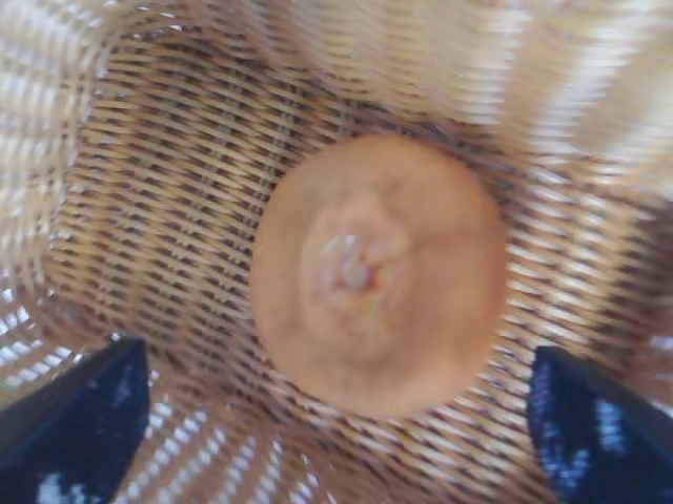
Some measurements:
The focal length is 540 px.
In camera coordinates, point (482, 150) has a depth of 209 millimetres.
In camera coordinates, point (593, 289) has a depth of 205 millimetres.
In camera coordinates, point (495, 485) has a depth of 209 millimetres.
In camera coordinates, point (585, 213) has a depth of 207 millimetres.
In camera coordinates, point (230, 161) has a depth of 232 millimetres.
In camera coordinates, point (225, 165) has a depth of 232 millimetres.
